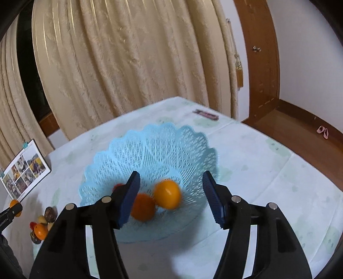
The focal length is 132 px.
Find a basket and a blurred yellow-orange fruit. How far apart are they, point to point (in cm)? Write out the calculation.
Basket: at (150, 150), depth ~ 26.3 cm
Blurred yellow-orange fruit: at (167, 194), depth ~ 14.7 cm
Difference across the image ~ 5.7 cm
Depth difference = 26.3 - 14.7 = 11.6 cm
Distance = sqrt(difference across the image**2 + depth difference**2) = sqrt(5.7**2 + 11.6**2) = 12.9 cm
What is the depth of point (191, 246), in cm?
11.8
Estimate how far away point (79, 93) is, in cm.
49.0
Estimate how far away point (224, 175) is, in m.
0.19
